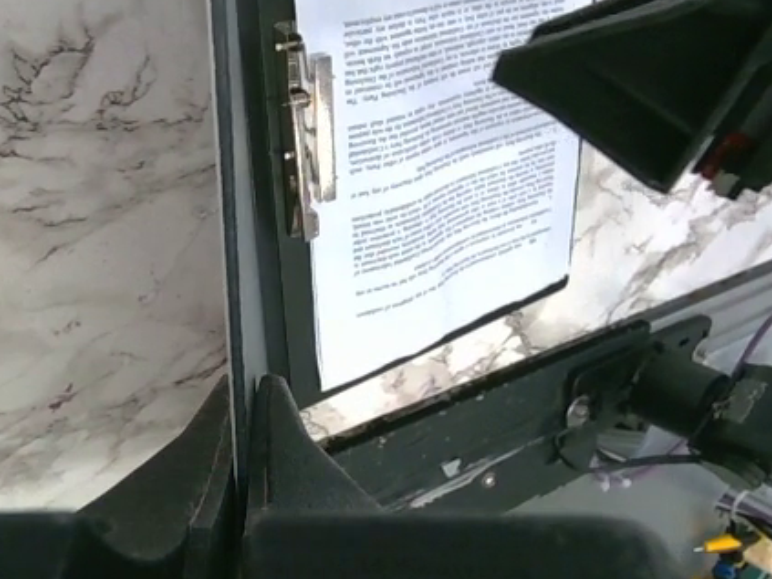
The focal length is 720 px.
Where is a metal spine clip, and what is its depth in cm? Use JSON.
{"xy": [311, 179], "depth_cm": 33.5}
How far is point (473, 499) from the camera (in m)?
0.53
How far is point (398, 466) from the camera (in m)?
0.47
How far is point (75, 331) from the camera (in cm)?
30.8
